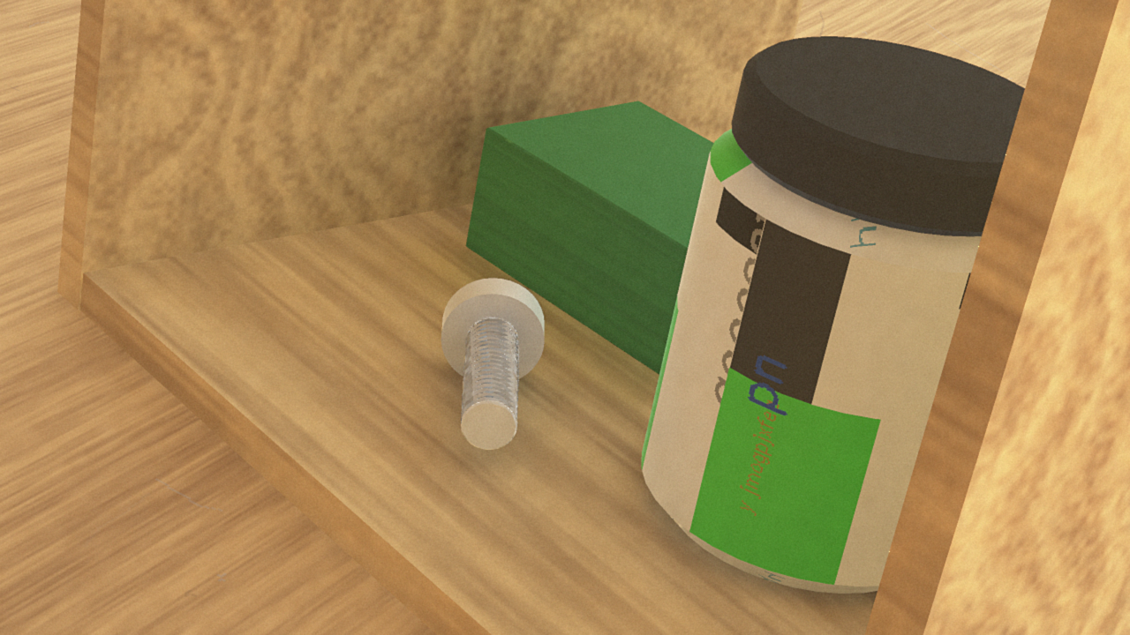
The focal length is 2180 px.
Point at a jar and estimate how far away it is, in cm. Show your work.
Position in the image: (823, 302)
Opposite edges: (736, 566), (890, 42)
Span in the image = sqrt((890 - 736)^2 + (566 - 42)^2) = 546 px
Actual span ≈ 11.0 cm
Distance from the camera = focal length * actual span / span in the image = 2180 * 11.0 / 546 = 43.9 cm
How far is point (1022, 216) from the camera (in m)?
0.294
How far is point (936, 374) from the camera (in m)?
0.409
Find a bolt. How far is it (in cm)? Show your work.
Position in the image: (492, 354)
Opposite edges: (449, 363), (536, 363)
Span in the image = 536 - 449 = 87 px
Actual span ≈ 1.9 cm
Distance from the camera = focal length * actual span / span in the image = 2180 * 1.9 / 87 = 47.6 cm
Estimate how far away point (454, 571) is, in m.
0.419
